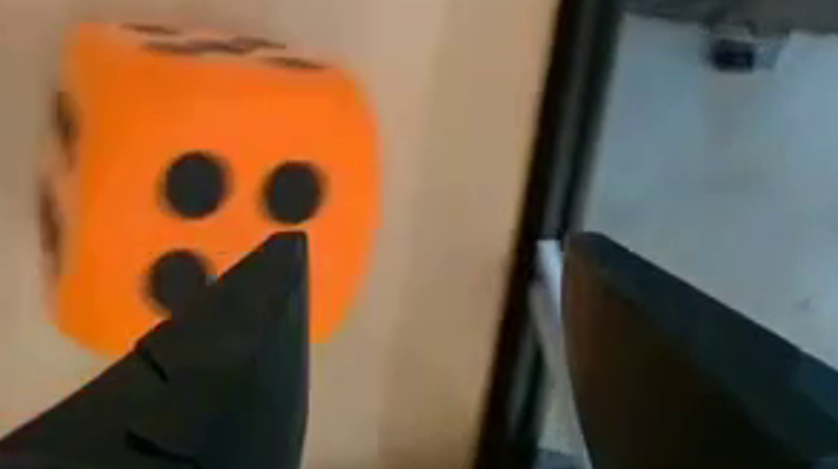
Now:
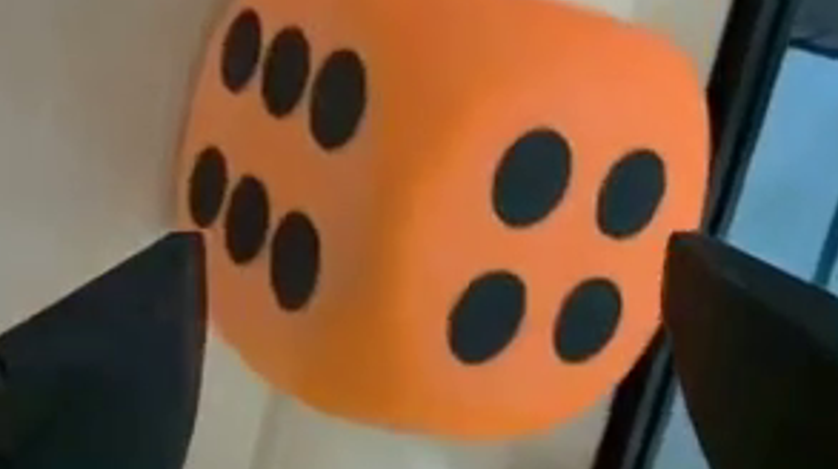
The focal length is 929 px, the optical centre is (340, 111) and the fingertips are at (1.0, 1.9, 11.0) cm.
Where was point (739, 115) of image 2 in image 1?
[582, 129]
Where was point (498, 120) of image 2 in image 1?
[152, 155]
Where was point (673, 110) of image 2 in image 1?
[327, 130]
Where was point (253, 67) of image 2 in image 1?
[56, 114]
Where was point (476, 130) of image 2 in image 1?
[135, 161]
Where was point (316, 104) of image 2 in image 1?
[76, 142]
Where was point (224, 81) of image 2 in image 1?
[52, 123]
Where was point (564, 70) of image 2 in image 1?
[215, 109]
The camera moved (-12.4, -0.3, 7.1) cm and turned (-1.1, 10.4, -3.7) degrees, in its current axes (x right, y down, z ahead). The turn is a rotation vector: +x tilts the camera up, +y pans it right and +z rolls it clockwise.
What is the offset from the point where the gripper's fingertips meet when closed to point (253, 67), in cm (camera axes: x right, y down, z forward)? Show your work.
Same point in image 1: (56, 114)
Lens distortion: small
Corrected for the turn = (56, 114) rotated by (1.1, -10.4, 3.7) degrees = (-140, 70)
Disparity in x = -140 - 253 = -393 px
Pixels from centre = -140 - 340 = -480 px
Depth = (focal length * move right - pixels from centre * move ahead) / disparity = (929 * (-12.4) - (-480) * 7.1) / (-393) = (-11519.6 - (-3408)) / (-393) = -8111.6 / (-393) = 20.6 cm
Right of the camera = (x - centre x) * depth / focal length = (253 - 340) * 20.6 / 929 = -1.9 cm
Down from the camera = (y - centre y) * depth / focal length = (67 - 111) * 20.6 / 929 = -1.0 cm
From the fingertips = (right, down, depth) - fingertips = (-1.9, -1.0, 20.6) - (1.0, 1.9, 11.0) = (-2.9, -2.9, 9.6) cm
Between the fingers? no
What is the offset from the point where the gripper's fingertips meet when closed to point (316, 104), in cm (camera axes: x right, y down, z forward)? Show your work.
Same point in image 1: (76, 142)
Lens distortion: small
Corrected for the turn = (76, 142) rotated by (1.1, -10.4, 3.7) degrees = (-119, 102)
Disparity in x = -119 - 316 = -435 px
Pixels from centre = -119 - 340 = -459 px
Depth = (focal length * move right - pixels from centre * move ahead) / disparity = (929 * (-12.4) - (-459) * 7.1) / (-435) = (-11519.6 - (-3258.9)) / (-435) = -8260.7 / (-435) = 19.0 cm
Right of the camera = (x - centre x) * depth / focal length = (316 - 340) * 19.0 / 929 = -0.5 cm
Down from the camera = (y - centre y) * depth / focal length = (104 - 111) * 19.0 / 929 = -0.1 cm
From the fingertips = (right, down, depth) - fingertips = (-0.5, -0.1, 19.0) - (1.0, 1.9, 11.0) = (-1.5, -2.0, 8.0) cm
Between the fingers? no
